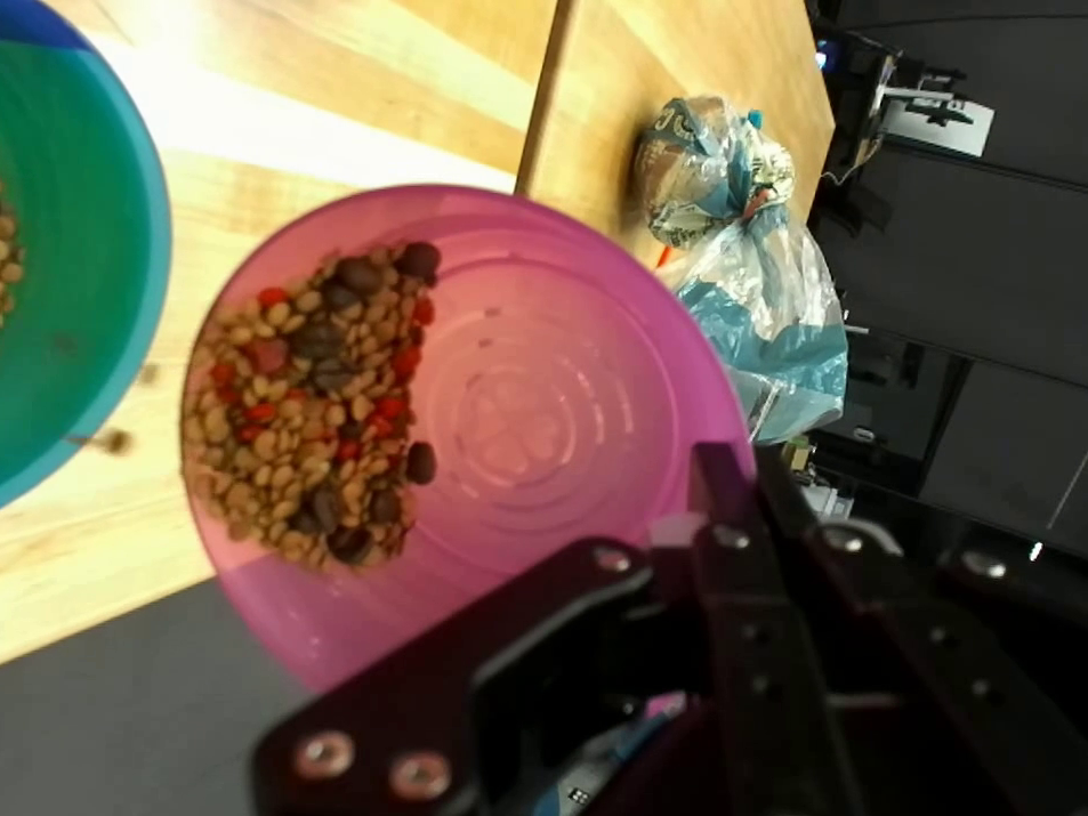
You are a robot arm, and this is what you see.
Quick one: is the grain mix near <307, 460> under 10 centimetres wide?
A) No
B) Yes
B
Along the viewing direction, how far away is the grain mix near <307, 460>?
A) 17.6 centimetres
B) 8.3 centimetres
A
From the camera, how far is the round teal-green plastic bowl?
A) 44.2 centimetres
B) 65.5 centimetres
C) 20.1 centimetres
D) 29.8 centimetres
C
